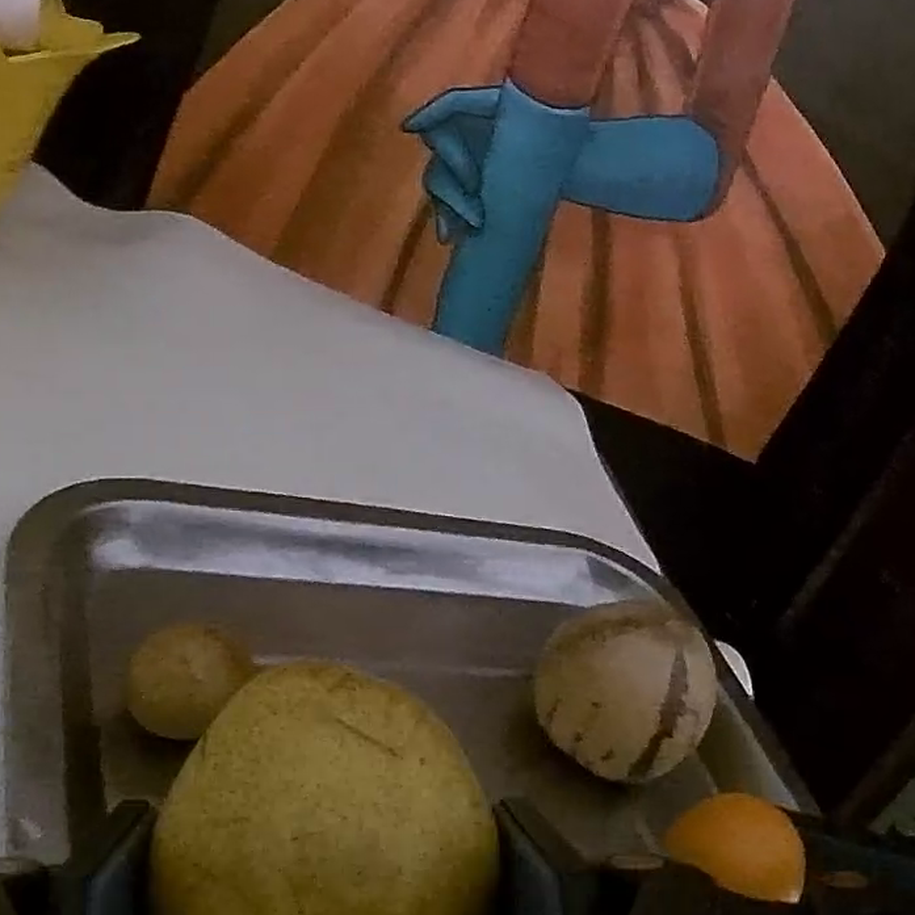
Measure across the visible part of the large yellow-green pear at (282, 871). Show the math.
True span ≈ 4.6 cm
Opposite edges: (150, 871), (498, 871)
Span in the image = 498 - 150 = 348 px
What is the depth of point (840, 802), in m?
0.790
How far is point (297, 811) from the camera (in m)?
0.118
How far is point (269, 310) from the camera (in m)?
0.423
